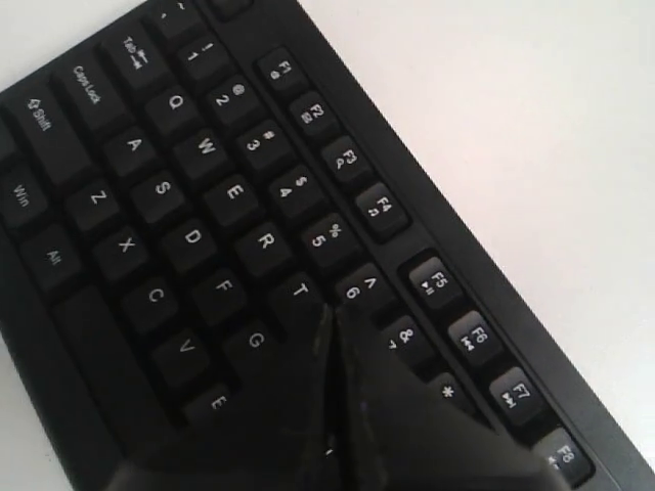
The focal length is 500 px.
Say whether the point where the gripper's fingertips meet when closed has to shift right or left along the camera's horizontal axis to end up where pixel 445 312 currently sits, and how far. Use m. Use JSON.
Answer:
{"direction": "right", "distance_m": 0.034}

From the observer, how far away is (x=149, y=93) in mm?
172

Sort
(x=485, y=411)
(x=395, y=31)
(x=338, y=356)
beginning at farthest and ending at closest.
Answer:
(x=395, y=31)
(x=485, y=411)
(x=338, y=356)

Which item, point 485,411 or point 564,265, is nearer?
point 485,411

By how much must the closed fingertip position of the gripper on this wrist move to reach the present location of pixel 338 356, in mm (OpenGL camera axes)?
(1, 8, 21)

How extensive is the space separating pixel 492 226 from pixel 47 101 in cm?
15.7

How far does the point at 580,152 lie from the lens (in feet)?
0.59

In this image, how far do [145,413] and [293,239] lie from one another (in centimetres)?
6.8

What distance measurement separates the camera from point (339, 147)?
0.16m

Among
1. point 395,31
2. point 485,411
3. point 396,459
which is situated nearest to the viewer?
point 396,459

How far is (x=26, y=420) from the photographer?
0.17m

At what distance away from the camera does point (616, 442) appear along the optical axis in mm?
143

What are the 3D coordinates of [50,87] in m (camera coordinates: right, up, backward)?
(-0.095, 0.048, -0.176)

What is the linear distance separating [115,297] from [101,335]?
0.01 meters

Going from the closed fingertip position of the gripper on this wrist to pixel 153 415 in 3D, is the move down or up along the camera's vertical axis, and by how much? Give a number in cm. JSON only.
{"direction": "down", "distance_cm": 2.3}

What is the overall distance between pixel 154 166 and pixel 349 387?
114mm

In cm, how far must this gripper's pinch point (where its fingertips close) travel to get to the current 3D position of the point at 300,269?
4.4

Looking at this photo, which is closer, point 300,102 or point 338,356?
point 338,356

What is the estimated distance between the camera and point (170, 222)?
0.533 ft

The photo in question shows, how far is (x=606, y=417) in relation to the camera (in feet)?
0.47

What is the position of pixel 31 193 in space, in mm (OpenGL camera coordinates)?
(-97, 10, -167)

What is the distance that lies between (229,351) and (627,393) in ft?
0.41

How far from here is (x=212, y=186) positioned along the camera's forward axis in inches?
6.48

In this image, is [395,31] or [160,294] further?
[395,31]

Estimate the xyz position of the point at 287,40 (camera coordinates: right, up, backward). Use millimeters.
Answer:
(-14, 64, -174)

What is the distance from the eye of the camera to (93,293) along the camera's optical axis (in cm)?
15.9

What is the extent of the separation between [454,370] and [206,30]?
138 millimetres
